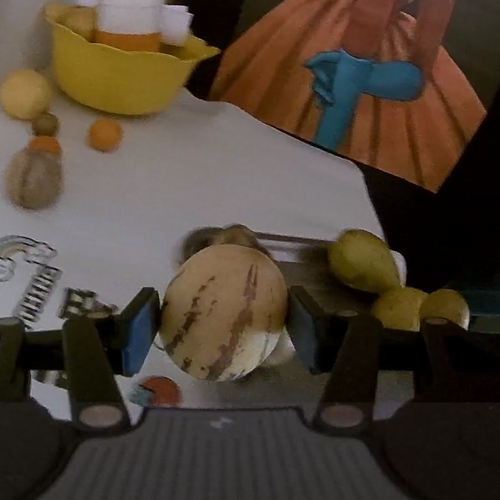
<question>Does the pale striped melon measure less than 8 centimetres from side to side?
A: No
B: Yes</question>
<answer>B</answer>
<question>I want to know how far the yellow bowl @ column 108, row 78 is from the yellow fruit @ column 447, row 304.
A: 71.6 centimetres
B: 38.7 centimetres</question>
<answer>B</answer>
<question>Give the depth of the pale striped melon relative to the camera.
A: 29.0 centimetres
B: 13.7 centimetres
C: 6.5 centimetres
D: 61.2 centimetres</question>
<answer>B</answer>
